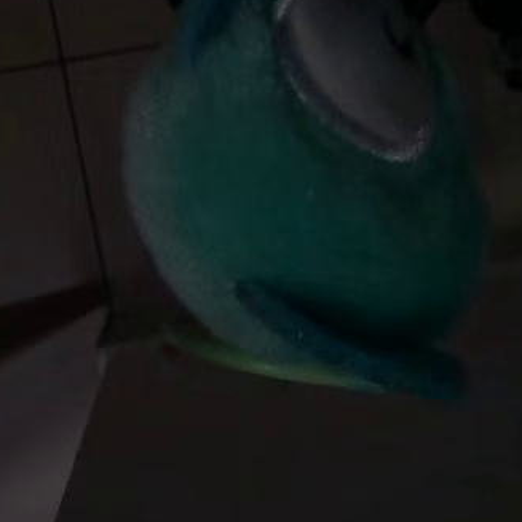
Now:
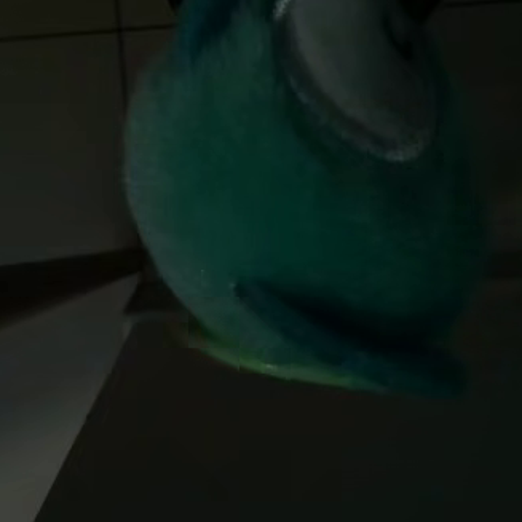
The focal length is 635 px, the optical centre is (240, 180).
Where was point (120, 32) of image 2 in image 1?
[64, 63]
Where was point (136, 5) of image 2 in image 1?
[78, 35]
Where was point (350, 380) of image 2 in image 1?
on the gripper
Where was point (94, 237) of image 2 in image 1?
[58, 273]
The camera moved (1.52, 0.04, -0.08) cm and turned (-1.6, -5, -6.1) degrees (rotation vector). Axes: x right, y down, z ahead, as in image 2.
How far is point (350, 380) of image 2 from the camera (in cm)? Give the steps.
Match in image 1: it moves with the camera, so can't triangulate
Depth ≈ 7.2 cm
